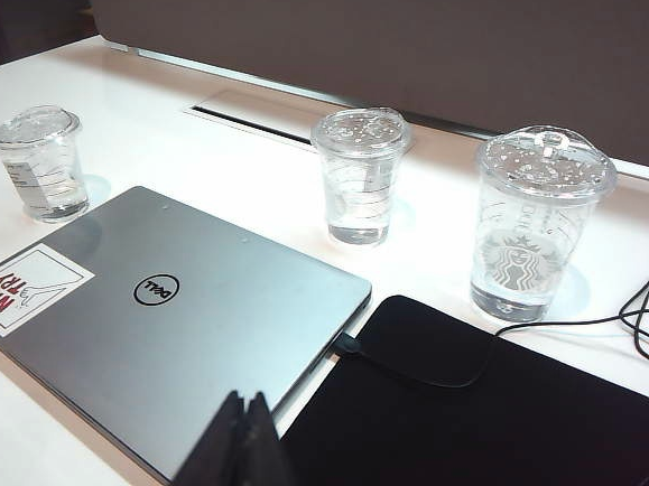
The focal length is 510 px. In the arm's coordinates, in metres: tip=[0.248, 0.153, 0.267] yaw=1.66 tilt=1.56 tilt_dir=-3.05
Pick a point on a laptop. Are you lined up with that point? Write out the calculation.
Laptop: pixel (151, 307)
Where the gripper would land if lowered vertically: below the image
Offset right in the image ≈ -0.127 m
Offset up in the image ≈ 0.271 m
Image right, in the arm's axes = (cos(yaw), sin(yaw)) = (cos(1.66), sin(1.66)) = (-0.089, 0.996)
Image up, in the arm's axes = (-sin(yaw), cos(yaw)) = (-0.996, -0.089)
Move = offset right × image right + offset up × image up = -0.127 × (-0.089, 0.996) + 0.271 × (-0.996, -0.089) = (-0.259, -0.151) m
Goal = tip + move = (0.248, 0.153) + (-0.259, -0.151) = (-0.011, 0.002) m
Distance to move = √((-0.259)² + (-0.151)²) = 0.300 m
Lined up (within 0.02 m)? 0.300 ≥ 0.02, so no
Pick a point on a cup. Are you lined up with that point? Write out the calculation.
Cup: pixel (545, 177)
Where the gripper would land if lowered vertically: below the image
Offset right in the image ≈ 0.180 m
Offset up in the image ≈ 0.267 m
Image right, in the arm's axes = (cos(yaw), sin(yaw)) = (cos(1.66), sin(1.66)) = (-0.089, 0.996)
Image up, in the arm's axes = (-sin(yaw), cos(yaw)) = (-0.996, -0.089)
Move = offset right × image right + offset up × image up = 0.180 × (-0.089, 0.996) + 0.267 × (-0.996, -0.089) = (-0.282, 0.156) m
Goal = tip + move = (0.248, 0.153) + (-0.282, 0.156) = (-0.034, 0.309) m
Distance to move = √((-0.282)² + 0.156²) = 0.322 m
Lined up (within 0.02 m)? 0.322 ≥ 0.02, so no
